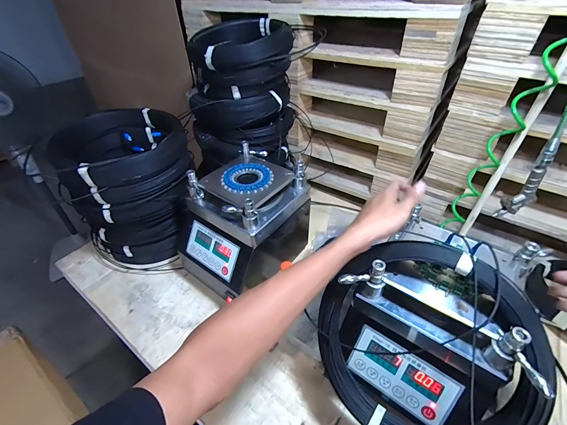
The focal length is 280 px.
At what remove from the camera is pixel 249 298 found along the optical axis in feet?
1.097

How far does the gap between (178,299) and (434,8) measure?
96.0cm

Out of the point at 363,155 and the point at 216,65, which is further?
the point at 363,155

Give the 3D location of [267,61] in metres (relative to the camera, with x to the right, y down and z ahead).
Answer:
(-0.045, -0.422, 0.779)

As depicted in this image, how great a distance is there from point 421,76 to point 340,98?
256 millimetres

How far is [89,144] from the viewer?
758 mm

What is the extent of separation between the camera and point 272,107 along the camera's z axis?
2.882 ft

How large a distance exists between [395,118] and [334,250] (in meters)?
0.667

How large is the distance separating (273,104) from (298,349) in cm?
69.5

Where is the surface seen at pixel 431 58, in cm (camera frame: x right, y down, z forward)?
(39.3, -41.1, 74.1)

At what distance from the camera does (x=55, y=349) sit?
1.312m

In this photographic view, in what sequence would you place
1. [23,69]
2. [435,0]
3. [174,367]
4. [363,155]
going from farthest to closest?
[23,69] > [363,155] > [435,0] > [174,367]

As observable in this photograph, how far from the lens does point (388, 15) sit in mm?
749

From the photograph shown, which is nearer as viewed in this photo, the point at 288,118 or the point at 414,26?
the point at 414,26

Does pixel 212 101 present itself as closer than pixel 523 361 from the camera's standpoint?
No

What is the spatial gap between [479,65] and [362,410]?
0.787 m

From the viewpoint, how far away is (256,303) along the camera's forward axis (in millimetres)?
332

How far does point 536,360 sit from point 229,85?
85.4 centimetres

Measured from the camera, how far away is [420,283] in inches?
16.51

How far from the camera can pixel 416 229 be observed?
51.3 cm

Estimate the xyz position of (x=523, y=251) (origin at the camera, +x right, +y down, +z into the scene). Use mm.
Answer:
(383, 62, 443)

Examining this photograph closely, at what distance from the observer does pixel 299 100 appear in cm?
102.8

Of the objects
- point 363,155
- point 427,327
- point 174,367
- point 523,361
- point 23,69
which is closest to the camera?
point 174,367
